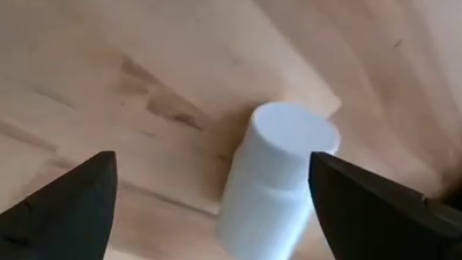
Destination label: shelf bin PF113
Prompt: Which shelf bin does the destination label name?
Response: PF113

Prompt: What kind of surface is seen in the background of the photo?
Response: It is a light brown wooden surface with darker grain marks.

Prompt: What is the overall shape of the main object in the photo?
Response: Roughly cylindrical

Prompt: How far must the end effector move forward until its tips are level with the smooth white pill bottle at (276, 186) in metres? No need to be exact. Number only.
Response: 0.03

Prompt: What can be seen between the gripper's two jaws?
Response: A plain white bottle

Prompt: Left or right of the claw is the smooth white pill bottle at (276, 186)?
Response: right

